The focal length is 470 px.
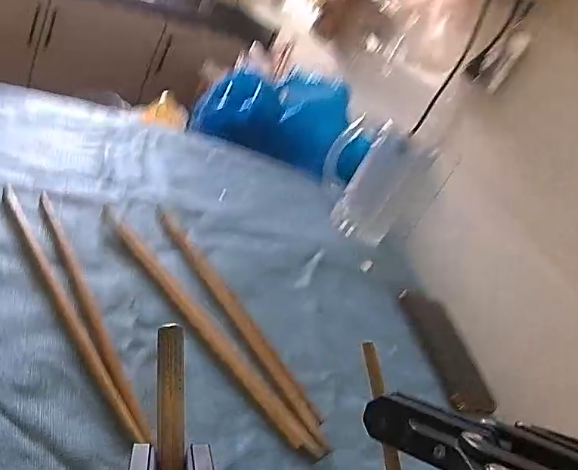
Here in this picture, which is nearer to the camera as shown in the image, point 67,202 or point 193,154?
point 67,202

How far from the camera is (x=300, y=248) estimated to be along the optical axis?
498 millimetres

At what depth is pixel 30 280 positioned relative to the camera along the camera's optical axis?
26.6cm

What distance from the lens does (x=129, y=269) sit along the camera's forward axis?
328 millimetres

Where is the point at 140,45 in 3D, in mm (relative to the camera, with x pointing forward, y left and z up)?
(1336, 423, 618)

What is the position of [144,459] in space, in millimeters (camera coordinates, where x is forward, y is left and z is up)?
(98, 33, -53)

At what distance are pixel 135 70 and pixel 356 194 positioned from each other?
1.058 metres

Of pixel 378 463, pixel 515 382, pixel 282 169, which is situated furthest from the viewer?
pixel 282 169

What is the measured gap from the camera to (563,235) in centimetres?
55.7

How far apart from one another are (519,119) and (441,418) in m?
0.632

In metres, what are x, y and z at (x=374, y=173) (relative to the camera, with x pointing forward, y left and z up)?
(0.598, -0.113, 0.082)

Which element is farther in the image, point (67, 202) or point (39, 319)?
point (67, 202)

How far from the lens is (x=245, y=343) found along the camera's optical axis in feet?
1.079

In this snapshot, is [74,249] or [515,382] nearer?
[74,249]

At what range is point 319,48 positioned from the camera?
1207 mm

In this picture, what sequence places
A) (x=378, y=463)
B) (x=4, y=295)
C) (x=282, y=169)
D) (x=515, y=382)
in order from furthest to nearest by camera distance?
(x=282, y=169) > (x=515, y=382) > (x=378, y=463) > (x=4, y=295)

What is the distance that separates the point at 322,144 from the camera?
81.9cm

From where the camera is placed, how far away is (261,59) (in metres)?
1.263

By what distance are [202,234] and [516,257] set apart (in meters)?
0.454

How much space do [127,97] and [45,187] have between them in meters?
1.175

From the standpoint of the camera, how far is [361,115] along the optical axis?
994 millimetres

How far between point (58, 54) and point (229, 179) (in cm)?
106.6

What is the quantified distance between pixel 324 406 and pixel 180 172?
0.983 ft
